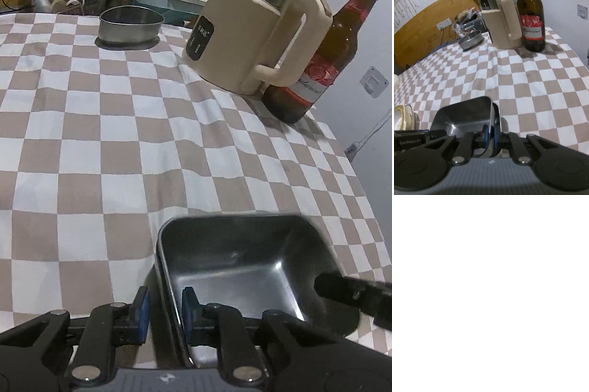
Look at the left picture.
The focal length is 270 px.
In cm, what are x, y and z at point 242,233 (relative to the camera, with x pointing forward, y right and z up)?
(19.9, 3.4, -2.7)

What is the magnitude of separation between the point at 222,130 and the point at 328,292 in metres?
0.22

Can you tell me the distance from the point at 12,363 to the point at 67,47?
1.291 feet

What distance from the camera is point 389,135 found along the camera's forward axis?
0.46 metres

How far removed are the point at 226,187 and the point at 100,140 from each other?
0.13 metres

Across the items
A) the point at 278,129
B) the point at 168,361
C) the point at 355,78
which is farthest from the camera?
the point at 355,78

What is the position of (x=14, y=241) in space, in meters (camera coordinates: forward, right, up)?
(0.168, -0.134, -0.030)

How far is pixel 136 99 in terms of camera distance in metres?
0.30

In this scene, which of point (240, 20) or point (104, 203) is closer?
point (104, 203)

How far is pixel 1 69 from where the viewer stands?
25.2 centimetres

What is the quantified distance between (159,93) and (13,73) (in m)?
0.19

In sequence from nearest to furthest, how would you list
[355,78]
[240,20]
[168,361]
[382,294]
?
[382,294] → [168,361] → [240,20] → [355,78]

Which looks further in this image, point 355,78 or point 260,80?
point 355,78

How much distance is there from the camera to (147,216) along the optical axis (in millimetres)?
224

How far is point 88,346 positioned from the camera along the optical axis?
63 millimetres

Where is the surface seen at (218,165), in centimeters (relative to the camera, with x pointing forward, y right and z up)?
(28.5, 2.3, 3.2)

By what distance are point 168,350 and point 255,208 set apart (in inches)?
6.45

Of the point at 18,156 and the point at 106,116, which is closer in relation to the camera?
the point at 18,156

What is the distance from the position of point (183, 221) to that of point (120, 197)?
74 mm

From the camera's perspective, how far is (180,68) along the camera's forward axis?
14.35 inches

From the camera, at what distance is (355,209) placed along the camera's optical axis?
367 mm

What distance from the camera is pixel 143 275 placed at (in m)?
0.19

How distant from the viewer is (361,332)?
0.26 m
